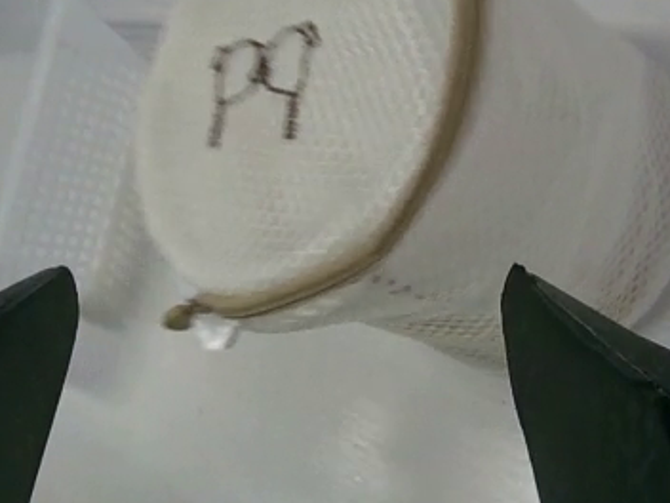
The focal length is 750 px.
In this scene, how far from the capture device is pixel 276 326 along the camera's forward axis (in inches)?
9.29

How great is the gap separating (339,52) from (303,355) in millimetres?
231

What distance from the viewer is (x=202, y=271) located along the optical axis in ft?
0.810

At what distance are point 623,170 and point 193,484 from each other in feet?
1.043

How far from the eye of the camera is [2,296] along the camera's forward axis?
123mm

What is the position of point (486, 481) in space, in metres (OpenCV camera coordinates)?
(0.067, 0.102, 0.344)

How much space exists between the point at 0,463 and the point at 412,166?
121mm

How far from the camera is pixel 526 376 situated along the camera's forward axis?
136mm

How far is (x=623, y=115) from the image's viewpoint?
0.842 ft

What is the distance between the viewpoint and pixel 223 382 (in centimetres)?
45.4

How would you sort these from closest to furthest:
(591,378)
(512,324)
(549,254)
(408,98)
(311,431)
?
(591,378)
(512,324)
(408,98)
(549,254)
(311,431)

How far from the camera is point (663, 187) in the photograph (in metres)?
0.288

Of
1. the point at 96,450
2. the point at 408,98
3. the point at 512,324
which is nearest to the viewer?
the point at 512,324

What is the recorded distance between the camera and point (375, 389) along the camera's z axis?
0.386 meters

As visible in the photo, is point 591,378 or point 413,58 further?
point 413,58

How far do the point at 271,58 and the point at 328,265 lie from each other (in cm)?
7.8

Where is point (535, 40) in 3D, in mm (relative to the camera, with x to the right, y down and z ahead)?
(58, -61, 214)

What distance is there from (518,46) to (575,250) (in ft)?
0.267

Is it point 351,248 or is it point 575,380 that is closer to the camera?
point 575,380

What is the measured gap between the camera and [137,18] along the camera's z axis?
1.865 ft

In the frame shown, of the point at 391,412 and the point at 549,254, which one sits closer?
the point at 549,254

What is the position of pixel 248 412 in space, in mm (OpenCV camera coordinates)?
(-50, 92, 438)

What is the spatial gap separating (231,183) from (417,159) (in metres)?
0.075
